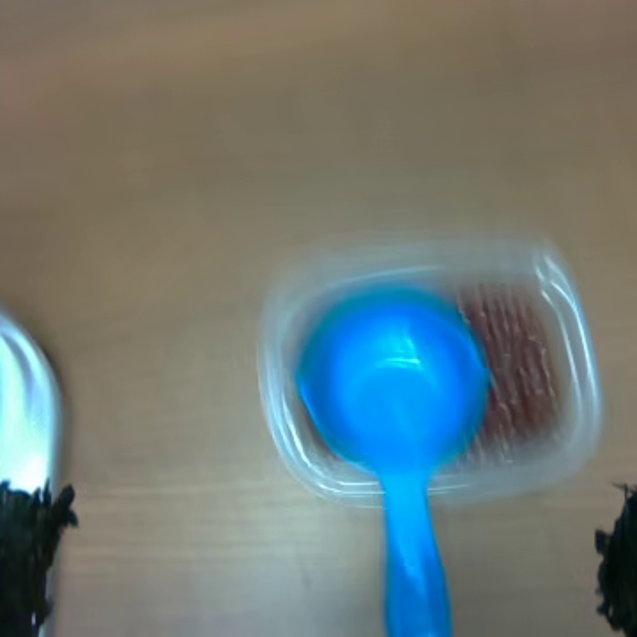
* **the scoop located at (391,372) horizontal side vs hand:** Right.
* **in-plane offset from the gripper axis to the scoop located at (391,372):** 2.8 cm right, then 8.7 cm down.
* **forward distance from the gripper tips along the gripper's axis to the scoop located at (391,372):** 20.1 cm.
